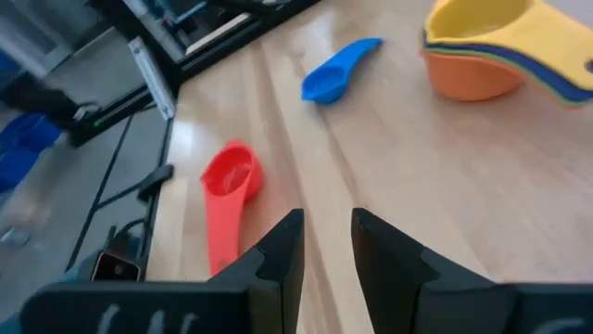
**Depth to the dark blue cup at [334, 75], please.
(A) 0.161 m
(B) 0.338 m**
B

**Distance of pixel [99, 184] from the lens?
(A) 3.690 m
(B) 2.234 m**
B

**Taking pixel [532, 104] as the reference, how far behind it is pixel [410, 65] in depth?
(A) 0.037 m
(B) 0.024 m
(C) 0.088 m
(D) 0.058 m**
C

**The dark blue cup at [334, 75] is how far from pixel [506, 183]?
(A) 0.065 m
(B) 0.116 m
(C) 0.207 m**
C

**Please tell me the depth of pixel [506, 183] as seen from the camera.
(A) 0.365 m
(B) 0.196 m
(C) 0.683 m
(D) 1.276 m**
B

**I'm trying to figure out if pixel [338, 25] or pixel [52, 248] is closer to the camera. Which?
(A) pixel [52, 248]
(B) pixel [338, 25]**
B

**What's the length of the vector from pixel [410, 65] to pixel [52, 248]?
(A) 0.655 m
(B) 4.824 m
(C) 1.274 m
(D) 2.479 m**
D

**Looking at this photo, what's the depth of pixel [148, 272]?
(A) 0.033 m
(B) 0.143 m
(C) 0.069 m
(D) 0.295 m**
D

